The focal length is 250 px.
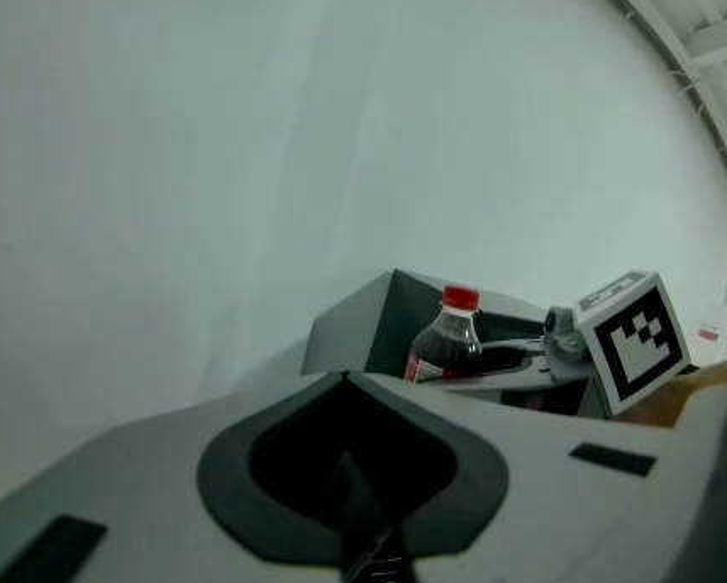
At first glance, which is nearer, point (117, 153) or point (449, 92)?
point (117, 153)

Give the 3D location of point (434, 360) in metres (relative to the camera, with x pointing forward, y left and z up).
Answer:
(0.206, -0.057, -0.056)

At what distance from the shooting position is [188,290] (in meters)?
0.446

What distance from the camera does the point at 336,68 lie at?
1.437 feet

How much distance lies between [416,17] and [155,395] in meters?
1.191

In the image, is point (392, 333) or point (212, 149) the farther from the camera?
point (392, 333)

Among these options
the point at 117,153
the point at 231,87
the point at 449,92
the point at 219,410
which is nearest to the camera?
the point at 219,410

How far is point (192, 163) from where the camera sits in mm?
370

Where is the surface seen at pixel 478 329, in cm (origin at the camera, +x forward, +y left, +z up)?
(32.2, -14.8, -5.2)

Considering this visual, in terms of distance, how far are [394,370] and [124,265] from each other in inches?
22.39

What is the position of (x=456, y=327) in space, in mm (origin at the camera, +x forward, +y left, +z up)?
(204, -75, -30)

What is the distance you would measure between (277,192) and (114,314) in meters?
0.412

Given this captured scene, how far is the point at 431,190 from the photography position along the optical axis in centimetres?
61.2

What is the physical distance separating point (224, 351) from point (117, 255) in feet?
0.983

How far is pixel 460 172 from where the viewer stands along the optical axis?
24.07 inches

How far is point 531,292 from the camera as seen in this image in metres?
0.747

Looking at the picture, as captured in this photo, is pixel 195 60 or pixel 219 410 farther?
pixel 195 60

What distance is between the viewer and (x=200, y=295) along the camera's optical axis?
46.4cm

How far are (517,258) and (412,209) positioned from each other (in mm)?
367

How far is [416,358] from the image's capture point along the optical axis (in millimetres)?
216

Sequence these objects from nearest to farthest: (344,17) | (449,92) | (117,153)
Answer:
(117,153)
(344,17)
(449,92)

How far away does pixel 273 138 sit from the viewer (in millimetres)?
440

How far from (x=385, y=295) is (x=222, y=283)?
392 millimetres
